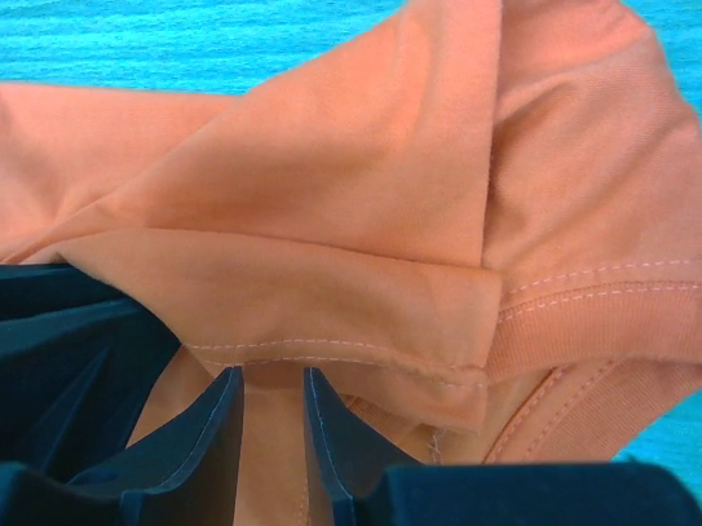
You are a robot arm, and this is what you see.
left or right for the orange fabric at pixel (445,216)
Answer in a sentence. Answer: Pretty sure it's right.
how far do the fingers have to go forward to get to the orange fabric
Tell me briefly. Answer: 3.0 cm forward.
